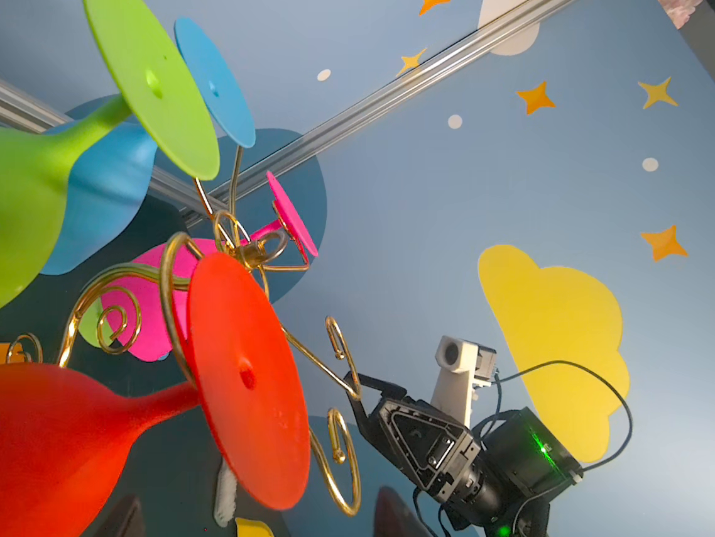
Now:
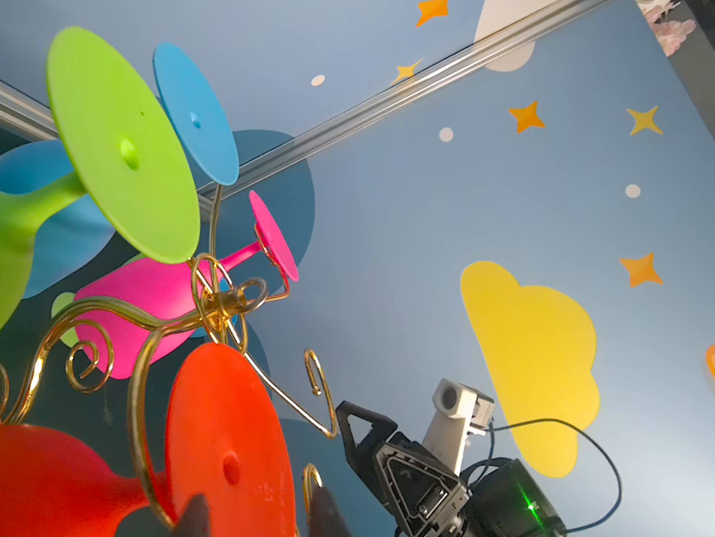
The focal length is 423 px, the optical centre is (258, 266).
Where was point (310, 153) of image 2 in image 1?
[320, 150]
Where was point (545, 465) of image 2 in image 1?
[576, 448]
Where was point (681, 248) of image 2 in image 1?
[704, 218]
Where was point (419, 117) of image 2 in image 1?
[426, 106]
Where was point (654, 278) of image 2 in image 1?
[678, 251]
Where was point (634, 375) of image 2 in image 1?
[663, 350]
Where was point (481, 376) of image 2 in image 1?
[505, 361]
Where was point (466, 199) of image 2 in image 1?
[479, 184]
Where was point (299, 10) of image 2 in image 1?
[303, 4]
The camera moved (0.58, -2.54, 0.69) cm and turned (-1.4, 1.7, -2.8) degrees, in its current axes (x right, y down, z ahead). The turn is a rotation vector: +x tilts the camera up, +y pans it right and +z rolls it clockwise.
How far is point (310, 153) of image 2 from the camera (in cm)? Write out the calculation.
Match in image 1: (320, 150)
Lens distortion: small, but non-square pixels can throw off triangulation
Estimated depth ≈ 88.3 cm
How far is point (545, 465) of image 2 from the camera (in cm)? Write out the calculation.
Match in image 1: (576, 448)
Lens distortion: small, but non-square pixels can throw off triangulation
Estimated depth ≈ 70.8 cm
